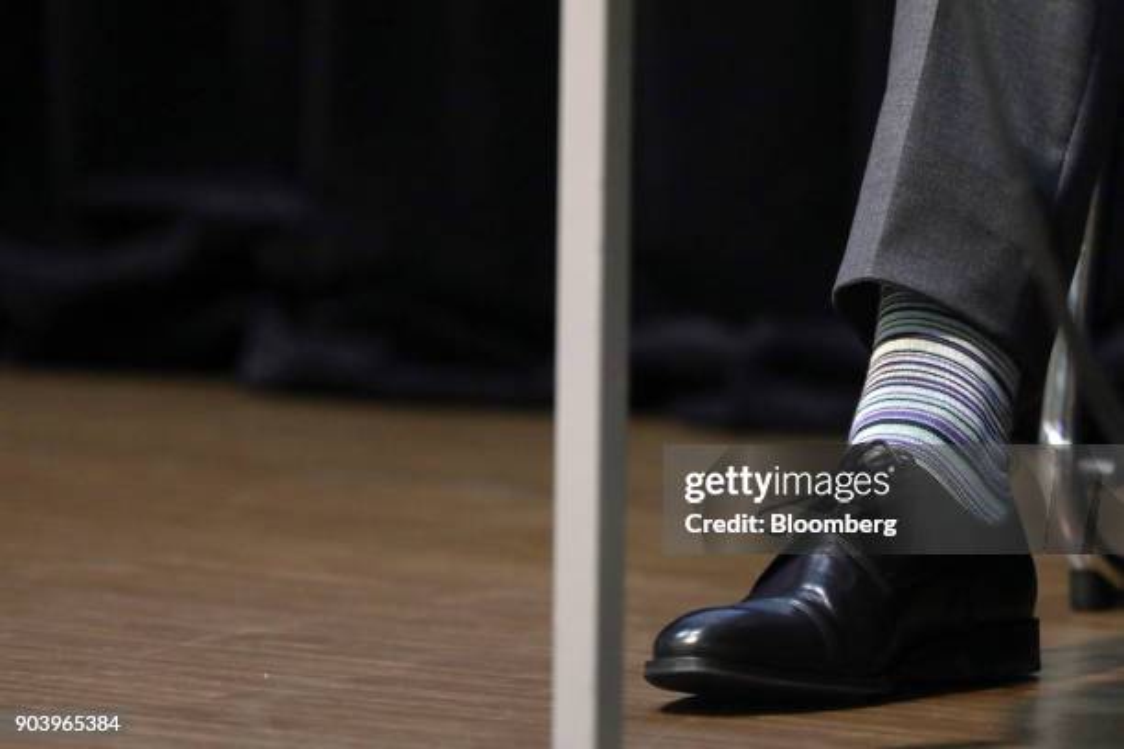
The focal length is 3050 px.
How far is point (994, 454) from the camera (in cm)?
194.8
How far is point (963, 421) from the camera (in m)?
1.934
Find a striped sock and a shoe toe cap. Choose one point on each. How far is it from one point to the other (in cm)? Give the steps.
Striped sock: at (941, 399), depth ≈ 193.7 cm
Shoe toe cap: at (744, 636), depth ≈ 182.9 cm
Gap across the image ≈ 19.3 cm
Depth gap = 193.7 − 182.9 = 10.8 cm
Straight-line distance = √(gap across the image² + depth gap²) = √(19.3² + 10.8²) = 22.1 cm
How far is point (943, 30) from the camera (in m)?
1.950
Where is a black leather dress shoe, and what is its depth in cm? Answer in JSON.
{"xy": [858, 623], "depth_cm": 187.9}
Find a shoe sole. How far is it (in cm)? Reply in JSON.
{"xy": [906, 674], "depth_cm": 192.1}
